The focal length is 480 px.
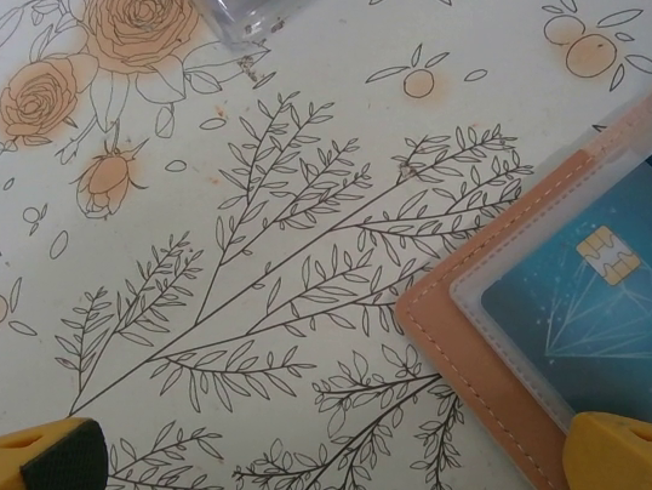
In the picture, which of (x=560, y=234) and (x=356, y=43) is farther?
(x=356, y=43)

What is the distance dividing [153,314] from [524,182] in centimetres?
10.0

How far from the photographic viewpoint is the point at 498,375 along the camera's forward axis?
0.343 ft

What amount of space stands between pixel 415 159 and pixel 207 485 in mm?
95

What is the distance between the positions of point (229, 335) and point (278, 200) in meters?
0.037

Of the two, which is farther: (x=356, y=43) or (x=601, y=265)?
(x=356, y=43)

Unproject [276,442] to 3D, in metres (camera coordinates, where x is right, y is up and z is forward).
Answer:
(-0.012, -0.047, 0.111)

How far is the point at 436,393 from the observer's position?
0.108 meters

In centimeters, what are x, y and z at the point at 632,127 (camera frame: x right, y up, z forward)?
(7.4, 2.8, 11.6)

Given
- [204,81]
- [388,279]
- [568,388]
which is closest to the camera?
[568,388]

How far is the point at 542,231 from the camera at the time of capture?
0.369 feet

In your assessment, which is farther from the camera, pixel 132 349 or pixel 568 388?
pixel 132 349

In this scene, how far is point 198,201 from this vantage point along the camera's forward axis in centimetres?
13.0

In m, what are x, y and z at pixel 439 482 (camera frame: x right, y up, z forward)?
(0.025, -0.053, 0.103)

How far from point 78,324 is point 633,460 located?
0.418 ft

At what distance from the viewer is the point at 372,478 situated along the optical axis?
106 mm

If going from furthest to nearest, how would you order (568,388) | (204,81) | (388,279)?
(204,81), (388,279), (568,388)

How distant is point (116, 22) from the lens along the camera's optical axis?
14.9 centimetres

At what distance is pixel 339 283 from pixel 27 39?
130 mm

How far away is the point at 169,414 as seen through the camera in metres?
0.117

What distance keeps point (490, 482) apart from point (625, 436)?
0.034m

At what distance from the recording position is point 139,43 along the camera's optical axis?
0.479 ft

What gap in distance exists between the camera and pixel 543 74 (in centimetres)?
12.3
